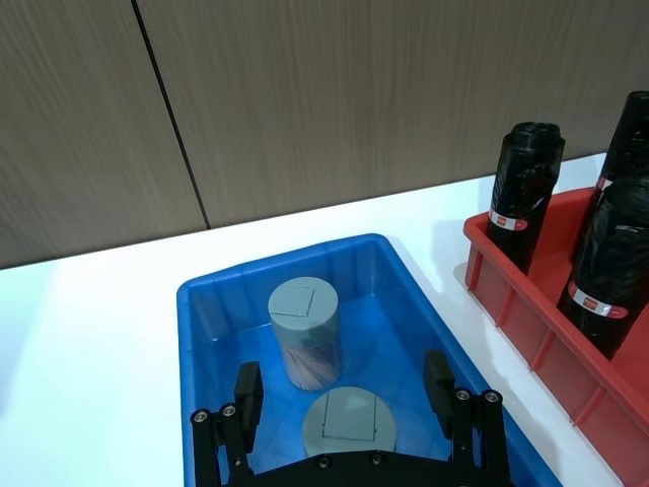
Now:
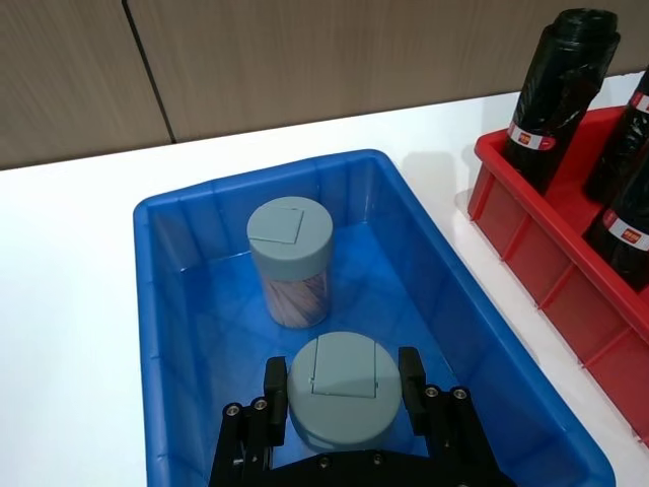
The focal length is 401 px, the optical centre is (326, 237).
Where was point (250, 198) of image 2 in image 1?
[272, 278]
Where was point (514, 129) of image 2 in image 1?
[493, 213]
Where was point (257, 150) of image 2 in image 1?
[279, 233]
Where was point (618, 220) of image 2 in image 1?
[578, 290]
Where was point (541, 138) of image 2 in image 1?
[514, 221]
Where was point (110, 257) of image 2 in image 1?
[153, 329]
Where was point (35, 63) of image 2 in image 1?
[103, 172]
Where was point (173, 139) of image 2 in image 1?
[208, 225]
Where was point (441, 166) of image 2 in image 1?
[442, 242]
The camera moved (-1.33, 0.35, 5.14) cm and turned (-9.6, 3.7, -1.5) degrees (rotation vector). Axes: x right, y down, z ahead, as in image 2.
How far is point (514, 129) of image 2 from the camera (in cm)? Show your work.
Same point in image 1: (493, 213)
Lens distortion: small
Without the rotation = (493, 213) rotated by (9.6, -3.7, 1.5) degrees = (468, 150)
Parallax in x = 468 - 514 = -46 px
Pixels from centre = 468 - 326 = 142 px
Depth = (focal length · move right - pixels from centre · move ahead) / parallax = (401 · (-1.33) - 142 · 5.14) / (-46) = (-533.33 - 729.88) / (-46) = -1263.21 / (-46) = 27.5 cm
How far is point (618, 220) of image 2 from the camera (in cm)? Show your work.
Same point in image 1: (578, 290)
Lens distortion: small
Without the rotation = (578, 290) rotated by (9.6, -3.7, 1.5) degrees = (541, 228)
Parallax in x = 541 - 618 = -77 px
Pixels from centre = 541 - 326 = 215 px
Depth = (focal length · move right - pixels from centre · move ahead) / parallax = (401 · (-1.33) - 215 · 5.14) / (-77) = (-533.33 - 1105.1) / (-77) = -1638.43 / (-77) = 21.3 cm
